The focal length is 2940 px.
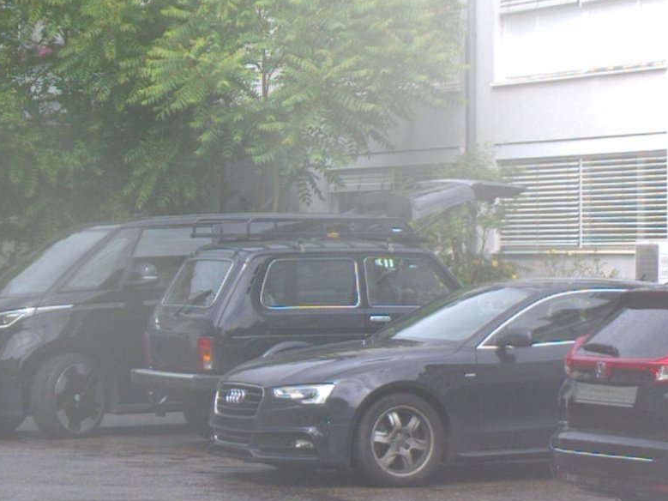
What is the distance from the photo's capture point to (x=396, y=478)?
1963cm

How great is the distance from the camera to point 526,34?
39.1m

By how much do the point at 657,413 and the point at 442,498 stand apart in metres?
3.64

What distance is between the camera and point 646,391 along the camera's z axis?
623 inches

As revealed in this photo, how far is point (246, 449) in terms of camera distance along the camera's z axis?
2042cm

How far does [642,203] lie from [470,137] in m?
4.47

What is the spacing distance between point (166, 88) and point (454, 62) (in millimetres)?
3794

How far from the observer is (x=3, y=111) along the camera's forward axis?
121ft

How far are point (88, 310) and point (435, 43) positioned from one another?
38.6 ft

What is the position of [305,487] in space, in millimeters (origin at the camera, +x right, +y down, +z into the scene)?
(-190, 1573, 19669)

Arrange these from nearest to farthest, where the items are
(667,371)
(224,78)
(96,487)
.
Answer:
(667,371)
(96,487)
(224,78)

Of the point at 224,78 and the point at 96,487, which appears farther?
the point at 224,78

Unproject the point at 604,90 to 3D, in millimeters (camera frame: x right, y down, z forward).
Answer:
(3395, -1993, 37096)

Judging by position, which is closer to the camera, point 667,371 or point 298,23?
point 667,371

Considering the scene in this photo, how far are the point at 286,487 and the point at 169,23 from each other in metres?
18.6

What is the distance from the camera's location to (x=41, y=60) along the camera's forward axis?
4014 cm

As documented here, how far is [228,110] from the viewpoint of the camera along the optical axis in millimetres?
35558

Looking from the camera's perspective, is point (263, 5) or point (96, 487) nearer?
point (96, 487)

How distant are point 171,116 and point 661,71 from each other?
6.49m

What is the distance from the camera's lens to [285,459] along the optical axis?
1977 cm

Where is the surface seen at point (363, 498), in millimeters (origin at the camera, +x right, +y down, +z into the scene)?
(195, 1638, 19629)

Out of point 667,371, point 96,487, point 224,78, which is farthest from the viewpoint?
point 224,78

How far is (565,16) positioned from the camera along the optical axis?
38269mm
